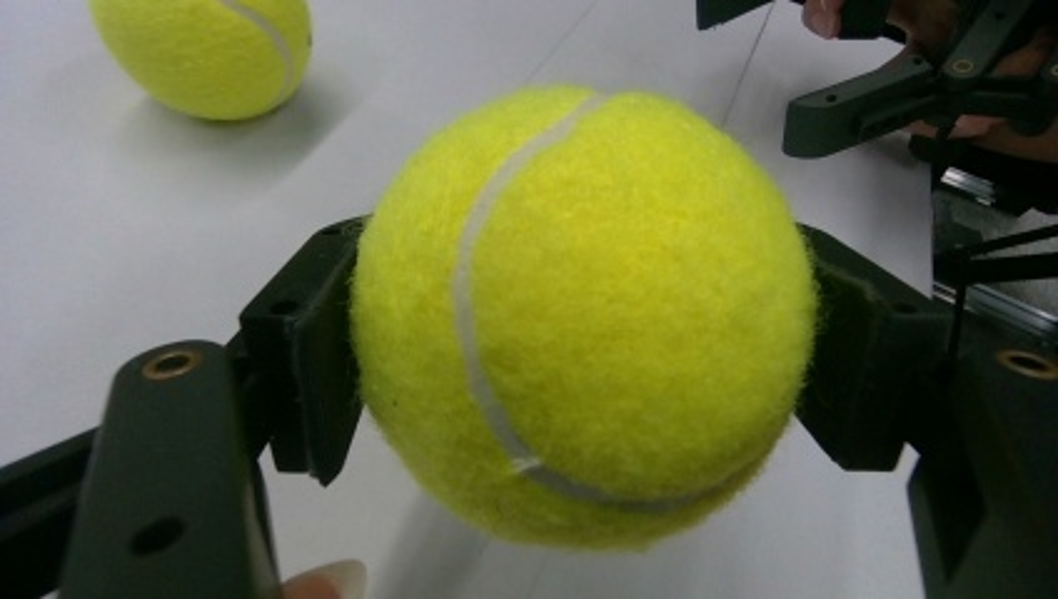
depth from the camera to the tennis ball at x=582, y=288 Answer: It's 6.5 centimeters away.
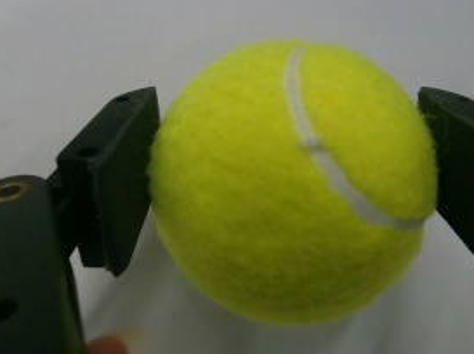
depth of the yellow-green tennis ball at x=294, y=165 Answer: It's 7.0 centimeters away.
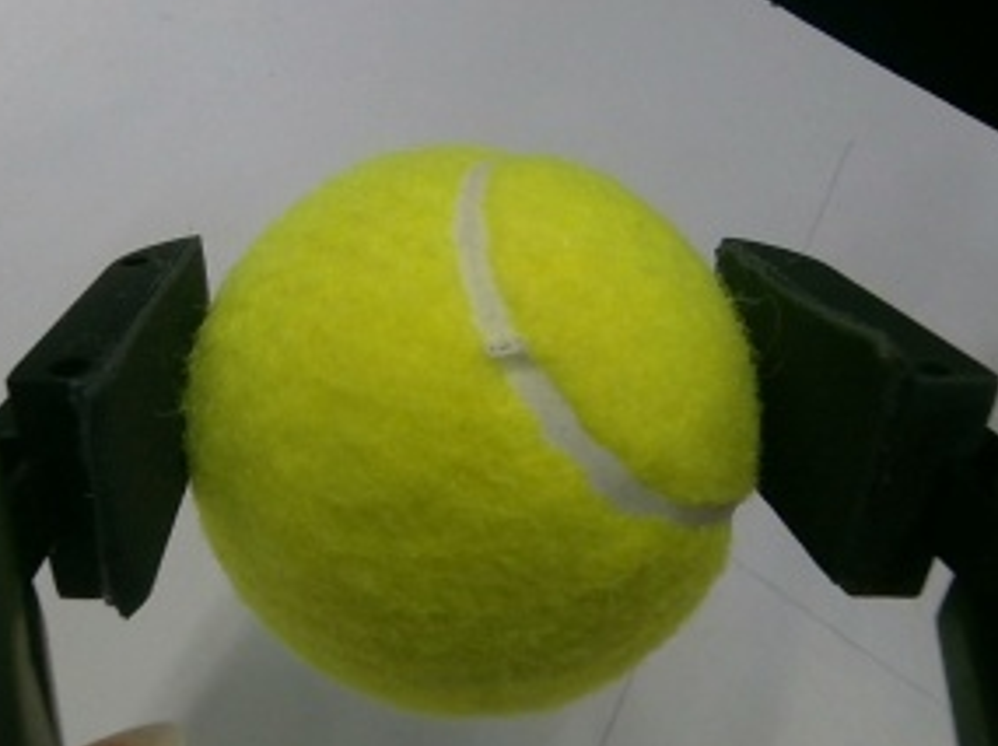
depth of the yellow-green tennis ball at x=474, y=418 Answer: It's 7.1 centimeters away.
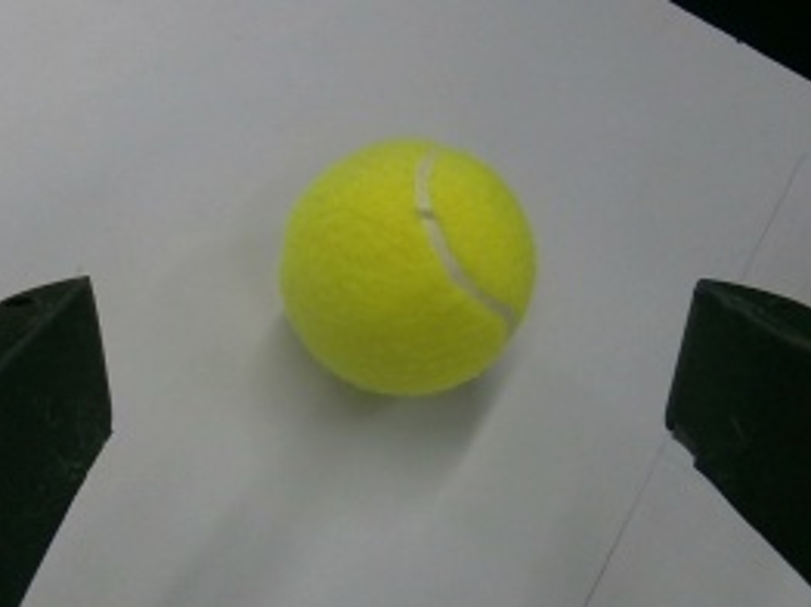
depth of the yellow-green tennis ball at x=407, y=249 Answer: It's 14.9 centimeters away.
